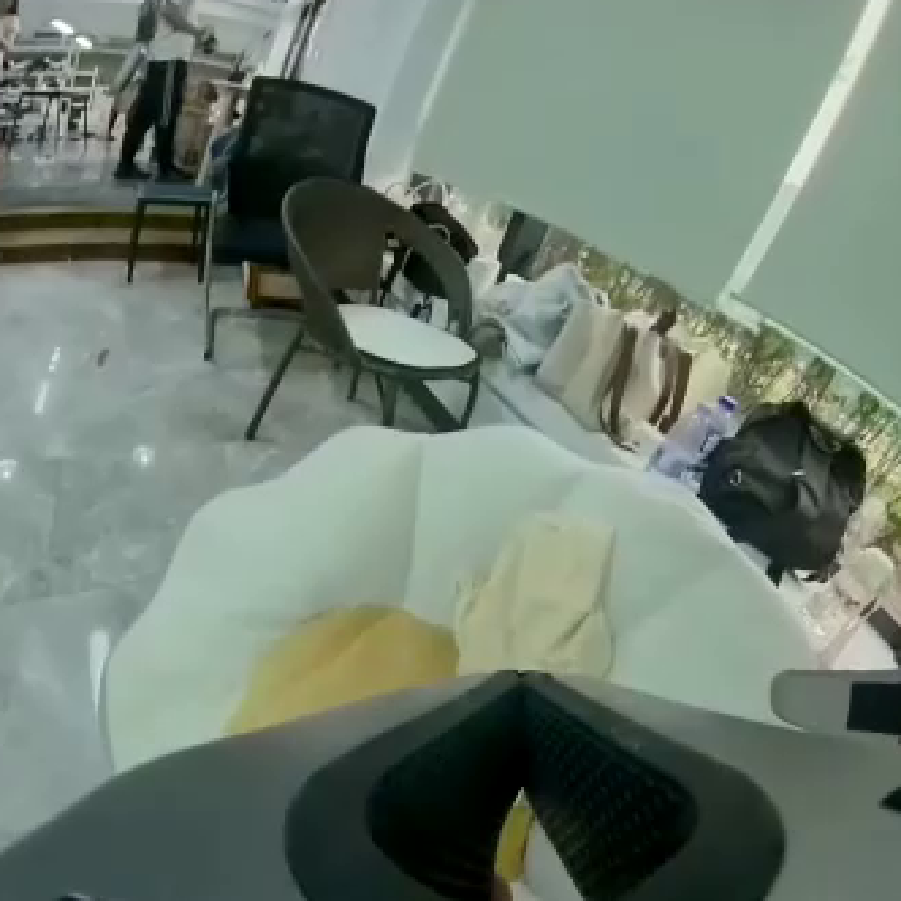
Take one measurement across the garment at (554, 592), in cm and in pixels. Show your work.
True size ≈ 18.9 cm
Endpoints: (463, 591), (607, 594)
Apparent size = sqrt((607 - 463)^2 + (594 - 591)^2) = 144 px
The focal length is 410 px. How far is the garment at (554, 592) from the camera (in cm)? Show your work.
Depth = focal length * true size / apparent size = 410 * 18.9 / 144 = 53.8 cm
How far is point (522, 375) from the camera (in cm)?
100.6
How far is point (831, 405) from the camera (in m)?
0.81
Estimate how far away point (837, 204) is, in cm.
60.2
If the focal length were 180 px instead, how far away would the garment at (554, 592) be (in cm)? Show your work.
Depth = focal length * true size / apparent size = 180 * 18.9 / 144 = 23.6 cm
